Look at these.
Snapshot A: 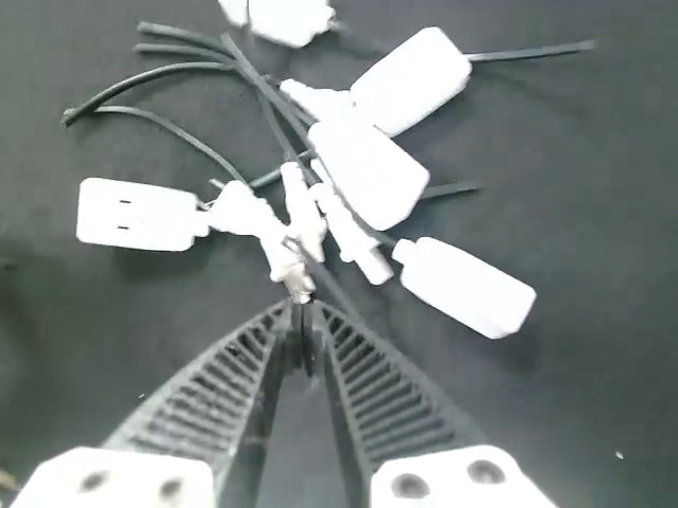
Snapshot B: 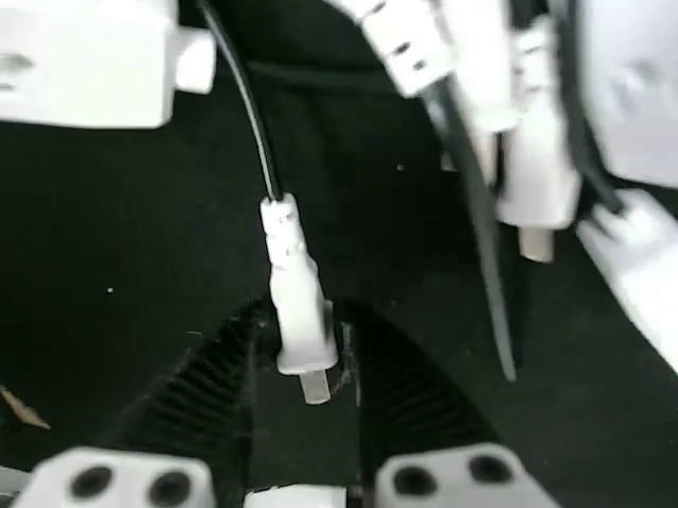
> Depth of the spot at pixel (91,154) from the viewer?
About 12.0 cm.
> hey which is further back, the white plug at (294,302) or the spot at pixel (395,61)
The white plug at (294,302).
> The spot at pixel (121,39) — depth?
About 8.4 cm.
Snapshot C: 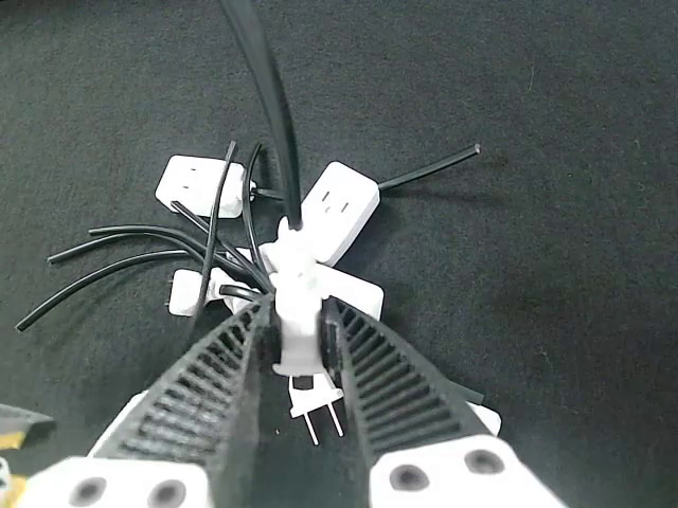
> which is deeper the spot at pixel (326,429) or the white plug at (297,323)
The spot at pixel (326,429).
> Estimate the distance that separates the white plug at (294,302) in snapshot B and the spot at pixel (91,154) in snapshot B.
About 6.3 cm.
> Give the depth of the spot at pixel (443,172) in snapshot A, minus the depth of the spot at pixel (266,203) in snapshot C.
-4.5 cm.
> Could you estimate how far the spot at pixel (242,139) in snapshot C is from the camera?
About 30.1 cm.
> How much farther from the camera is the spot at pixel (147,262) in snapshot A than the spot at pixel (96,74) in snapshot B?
15.3 cm.
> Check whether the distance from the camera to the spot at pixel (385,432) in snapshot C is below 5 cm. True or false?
False.
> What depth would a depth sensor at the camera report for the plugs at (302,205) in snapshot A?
About 22.4 cm.
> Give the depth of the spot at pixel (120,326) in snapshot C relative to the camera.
About 26.8 cm.
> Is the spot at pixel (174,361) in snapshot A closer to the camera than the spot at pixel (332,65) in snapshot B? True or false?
False.
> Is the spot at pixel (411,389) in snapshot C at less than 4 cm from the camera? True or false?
False.
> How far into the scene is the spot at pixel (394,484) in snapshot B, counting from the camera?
About 7.4 cm.
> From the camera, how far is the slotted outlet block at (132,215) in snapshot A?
About 22.3 cm.
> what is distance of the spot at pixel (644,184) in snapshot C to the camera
About 22.8 cm.
